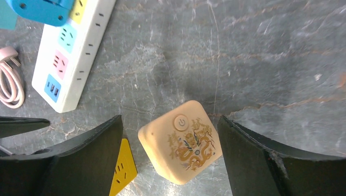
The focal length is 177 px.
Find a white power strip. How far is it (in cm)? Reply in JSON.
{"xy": [69, 53], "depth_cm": 23.3}
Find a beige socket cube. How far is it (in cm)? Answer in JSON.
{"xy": [181, 143], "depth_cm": 14.3}
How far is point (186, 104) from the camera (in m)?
0.154
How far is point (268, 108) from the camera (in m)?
0.169
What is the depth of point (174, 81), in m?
0.207
